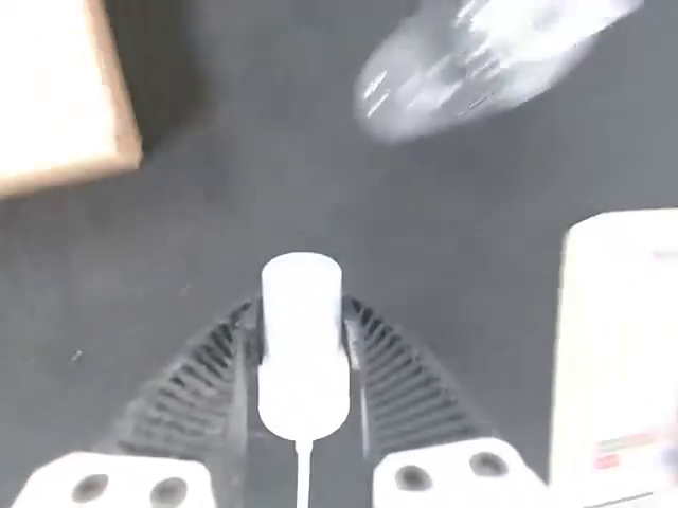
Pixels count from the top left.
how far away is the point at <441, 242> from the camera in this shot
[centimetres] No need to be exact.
The point at <441, 242> sits about 22 centimetres away.
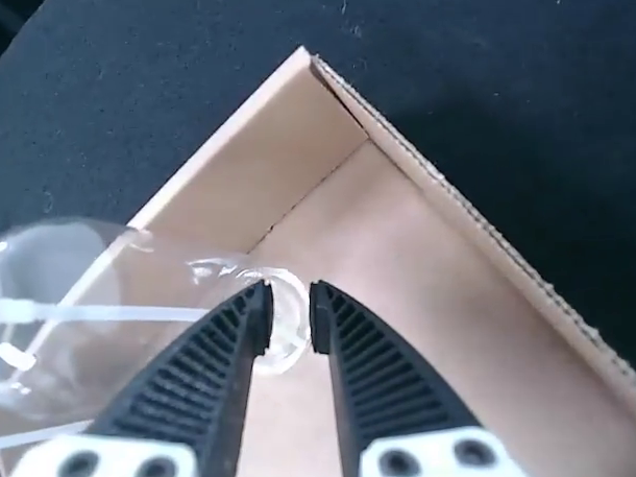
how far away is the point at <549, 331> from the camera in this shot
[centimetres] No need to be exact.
The point at <549, 331> sits about 13 centimetres away.
